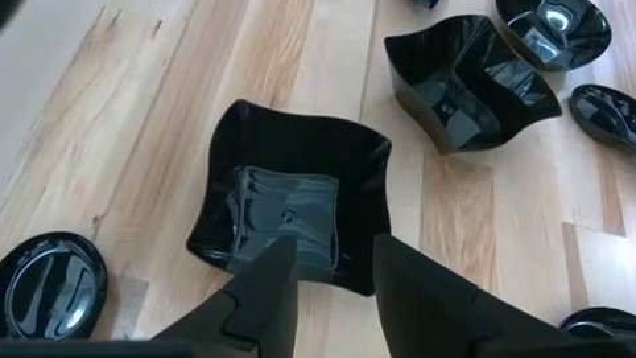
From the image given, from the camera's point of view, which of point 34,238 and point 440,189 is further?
point 440,189

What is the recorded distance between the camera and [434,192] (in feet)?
0.841

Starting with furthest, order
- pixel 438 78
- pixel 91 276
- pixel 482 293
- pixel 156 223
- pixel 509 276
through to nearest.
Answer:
pixel 438 78 → pixel 509 276 → pixel 156 223 → pixel 91 276 → pixel 482 293

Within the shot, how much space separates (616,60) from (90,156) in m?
0.391

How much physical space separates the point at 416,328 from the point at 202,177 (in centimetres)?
17.3

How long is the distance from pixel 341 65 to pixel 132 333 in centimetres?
20.2

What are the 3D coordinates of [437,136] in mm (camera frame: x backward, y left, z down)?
(-261, -71, -25)

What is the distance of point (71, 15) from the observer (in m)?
0.260

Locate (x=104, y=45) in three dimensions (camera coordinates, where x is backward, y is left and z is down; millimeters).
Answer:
(-255, 130, -81)

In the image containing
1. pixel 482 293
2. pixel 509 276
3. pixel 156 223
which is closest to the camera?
pixel 482 293

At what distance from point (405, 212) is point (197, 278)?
0.120 meters

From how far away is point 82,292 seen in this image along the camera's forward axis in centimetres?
18.3

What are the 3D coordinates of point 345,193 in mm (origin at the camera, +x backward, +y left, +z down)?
(-234, -14, 8)

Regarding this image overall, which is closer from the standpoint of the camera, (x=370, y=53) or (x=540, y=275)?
(x=540, y=275)

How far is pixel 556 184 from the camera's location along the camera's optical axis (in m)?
0.279

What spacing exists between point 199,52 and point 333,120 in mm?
107

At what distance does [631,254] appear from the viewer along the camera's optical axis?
0.869 ft

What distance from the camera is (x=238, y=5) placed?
0.293 meters

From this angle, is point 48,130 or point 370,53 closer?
point 48,130

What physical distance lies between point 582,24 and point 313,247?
26.7cm

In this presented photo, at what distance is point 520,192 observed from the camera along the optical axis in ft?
0.884

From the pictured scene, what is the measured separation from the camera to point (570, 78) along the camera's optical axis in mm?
329

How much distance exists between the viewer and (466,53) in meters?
0.286
